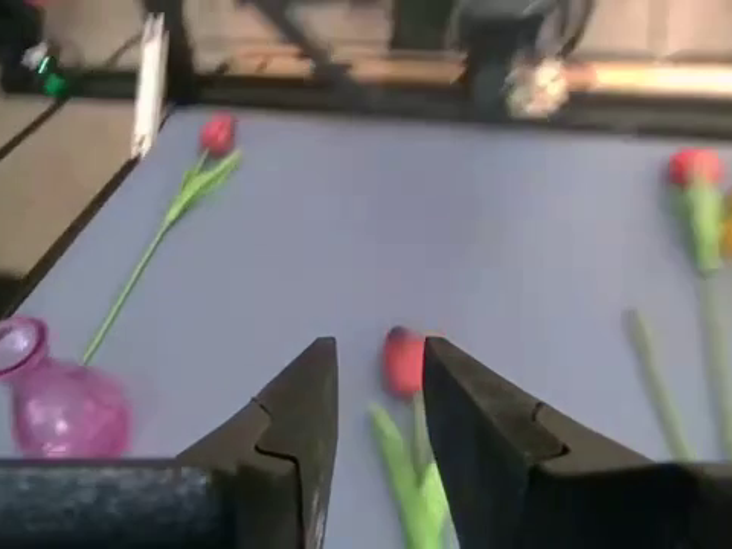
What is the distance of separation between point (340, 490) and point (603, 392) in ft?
0.61

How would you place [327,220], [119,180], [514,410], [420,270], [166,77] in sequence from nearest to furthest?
[514,410], [420,270], [327,220], [119,180], [166,77]

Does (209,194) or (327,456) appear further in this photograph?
(209,194)

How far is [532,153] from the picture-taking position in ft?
1.76

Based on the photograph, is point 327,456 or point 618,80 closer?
point 327,456

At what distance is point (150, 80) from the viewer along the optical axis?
550 millimetres

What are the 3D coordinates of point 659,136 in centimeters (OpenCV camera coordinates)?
(31.6, -14.9, 55.1)

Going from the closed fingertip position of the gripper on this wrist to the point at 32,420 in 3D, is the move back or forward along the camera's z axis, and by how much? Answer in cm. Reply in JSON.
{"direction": "forward", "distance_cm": 14.4}

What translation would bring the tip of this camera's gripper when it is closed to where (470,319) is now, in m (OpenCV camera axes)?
(0.075, 0.015, 0.271)

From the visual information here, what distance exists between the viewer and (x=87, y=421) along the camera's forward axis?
0.27 m

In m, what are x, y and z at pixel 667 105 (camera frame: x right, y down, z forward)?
(0.336, -0.188, 0.571)

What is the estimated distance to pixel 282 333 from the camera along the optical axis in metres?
0.37

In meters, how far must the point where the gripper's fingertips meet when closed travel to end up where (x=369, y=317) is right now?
0.27

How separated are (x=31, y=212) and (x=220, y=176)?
176.9 centimetres

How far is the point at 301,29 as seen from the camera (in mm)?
538

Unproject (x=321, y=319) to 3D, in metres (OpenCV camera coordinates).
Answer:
(-0.035, 0.035, 0.382)

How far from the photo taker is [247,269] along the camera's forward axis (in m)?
0.42

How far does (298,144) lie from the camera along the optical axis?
55.8 cm

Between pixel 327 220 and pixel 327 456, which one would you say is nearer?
pixel 327 456

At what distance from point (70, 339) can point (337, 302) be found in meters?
0.21

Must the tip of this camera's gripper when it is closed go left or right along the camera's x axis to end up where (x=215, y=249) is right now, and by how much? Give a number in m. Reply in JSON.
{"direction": "left", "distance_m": 0.139}

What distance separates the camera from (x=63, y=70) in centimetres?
66.2

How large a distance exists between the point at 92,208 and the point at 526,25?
1.526 ft

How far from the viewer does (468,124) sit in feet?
1.90

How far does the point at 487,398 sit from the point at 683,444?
305 mm

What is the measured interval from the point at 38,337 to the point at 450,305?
0.28 metres

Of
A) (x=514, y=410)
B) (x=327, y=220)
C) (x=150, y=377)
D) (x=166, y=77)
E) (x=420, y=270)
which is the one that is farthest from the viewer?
(x=166, y=77)
